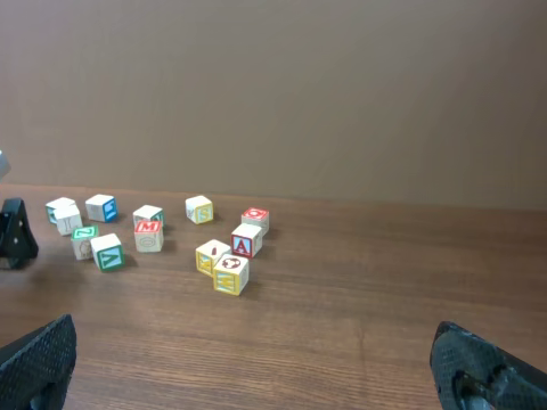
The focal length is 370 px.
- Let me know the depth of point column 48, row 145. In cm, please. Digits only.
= 63.2
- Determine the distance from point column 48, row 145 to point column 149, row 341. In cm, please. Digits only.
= 47.4
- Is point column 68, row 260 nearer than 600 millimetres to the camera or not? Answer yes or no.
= Yes.
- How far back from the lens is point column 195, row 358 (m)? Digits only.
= 0.320
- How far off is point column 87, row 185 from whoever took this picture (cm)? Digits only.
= 66.1
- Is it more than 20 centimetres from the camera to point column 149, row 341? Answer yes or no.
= Yes.
